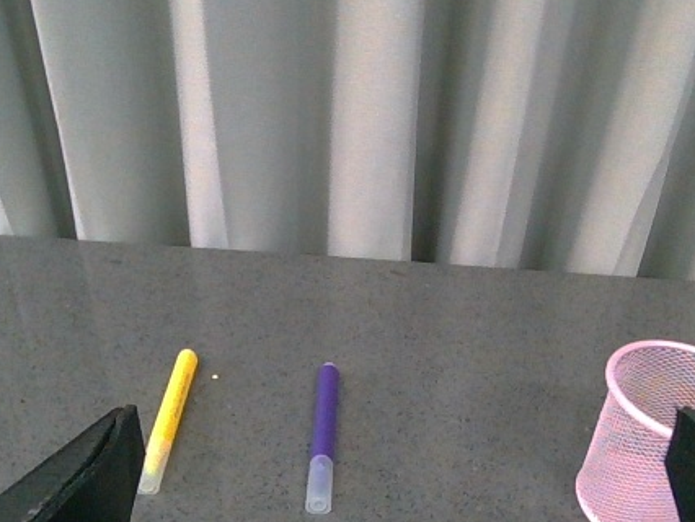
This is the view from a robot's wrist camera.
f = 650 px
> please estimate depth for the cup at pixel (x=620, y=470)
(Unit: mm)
It's about 363mm away.
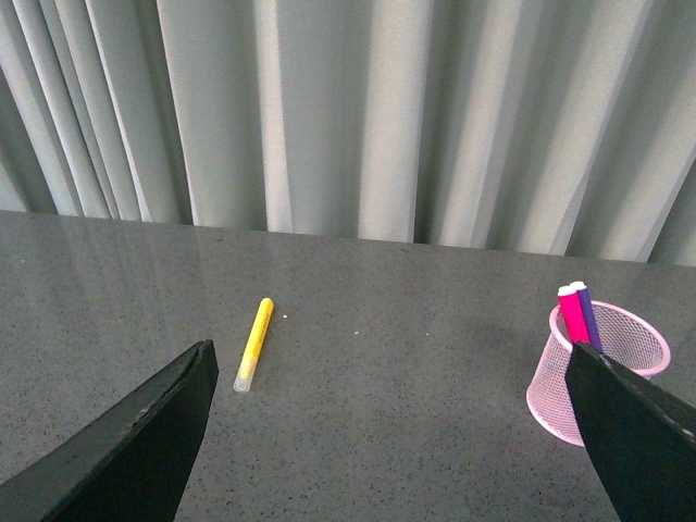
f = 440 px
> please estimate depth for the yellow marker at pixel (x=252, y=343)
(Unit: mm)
It's about 451mm away.
